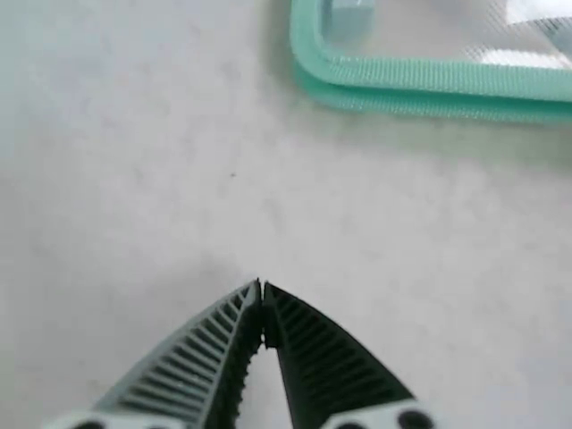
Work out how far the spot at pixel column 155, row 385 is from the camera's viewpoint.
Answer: Approximately 8.9 cm.
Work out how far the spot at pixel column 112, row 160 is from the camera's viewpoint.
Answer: Approximately 19.0 cm.
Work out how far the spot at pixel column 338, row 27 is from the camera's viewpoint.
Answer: Approximately 18.3 cm.
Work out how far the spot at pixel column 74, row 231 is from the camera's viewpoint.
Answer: Approximately 18.6 cm.
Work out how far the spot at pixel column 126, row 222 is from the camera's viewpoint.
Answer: Approximately 18.5 cm.
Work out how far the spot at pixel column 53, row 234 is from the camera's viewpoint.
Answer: Approximately 18.6 cm.
